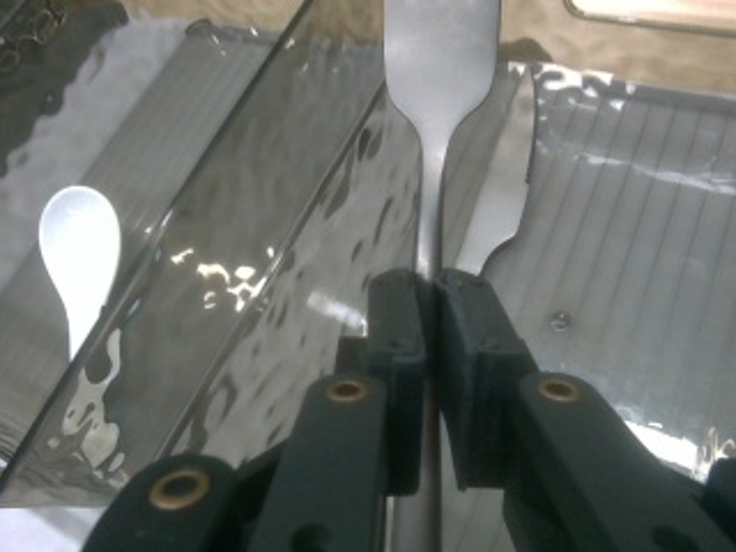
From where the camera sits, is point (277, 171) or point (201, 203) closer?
point (201, 203)

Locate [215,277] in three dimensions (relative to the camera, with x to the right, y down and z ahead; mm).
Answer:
(-58, 0, 191)

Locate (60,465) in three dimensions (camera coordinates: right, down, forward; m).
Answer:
(-0.092, 0.057, 0.151)

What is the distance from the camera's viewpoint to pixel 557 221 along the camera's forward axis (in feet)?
0.698

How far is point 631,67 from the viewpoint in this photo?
9.05 inches

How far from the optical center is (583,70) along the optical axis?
241mm

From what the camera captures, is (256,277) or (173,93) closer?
(256,277)

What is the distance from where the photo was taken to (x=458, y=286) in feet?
0.274

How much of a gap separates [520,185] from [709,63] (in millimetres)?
94

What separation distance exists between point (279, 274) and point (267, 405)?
58 millimetres

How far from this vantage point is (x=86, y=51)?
0.274m

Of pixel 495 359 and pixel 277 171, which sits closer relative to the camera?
pixel 495 359

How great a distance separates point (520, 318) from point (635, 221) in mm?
64

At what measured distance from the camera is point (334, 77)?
222mm

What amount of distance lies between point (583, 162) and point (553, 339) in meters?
0.085

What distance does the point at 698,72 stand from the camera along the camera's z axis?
216 millimetres

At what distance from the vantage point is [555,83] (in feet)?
0.797
